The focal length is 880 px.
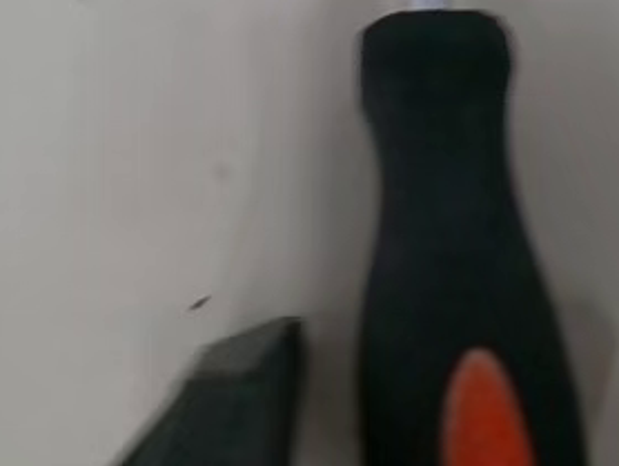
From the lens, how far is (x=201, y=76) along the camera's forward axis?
11.1cm

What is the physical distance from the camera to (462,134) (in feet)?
0.309

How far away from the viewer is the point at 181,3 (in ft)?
0.372

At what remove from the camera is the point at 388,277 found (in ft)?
0.300

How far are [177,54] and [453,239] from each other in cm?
4.3

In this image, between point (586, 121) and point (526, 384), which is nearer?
point (526, 384)

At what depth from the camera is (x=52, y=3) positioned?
11.4cm

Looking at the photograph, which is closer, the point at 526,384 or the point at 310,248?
the point at 526,384

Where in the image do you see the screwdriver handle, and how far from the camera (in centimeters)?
(475, 438), 8.3 centimeters

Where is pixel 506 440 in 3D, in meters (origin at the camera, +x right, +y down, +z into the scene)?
(0.019, 0.020, 0.083)

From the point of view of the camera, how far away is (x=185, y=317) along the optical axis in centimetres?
10.4

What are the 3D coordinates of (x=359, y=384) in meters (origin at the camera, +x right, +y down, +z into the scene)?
(0.005, 0.016, 0.091)

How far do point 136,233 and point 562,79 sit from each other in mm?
55

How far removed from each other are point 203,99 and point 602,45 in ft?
0.163

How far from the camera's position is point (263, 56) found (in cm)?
11.1

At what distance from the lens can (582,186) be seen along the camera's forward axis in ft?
0.343

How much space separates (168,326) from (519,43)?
0.055 meters
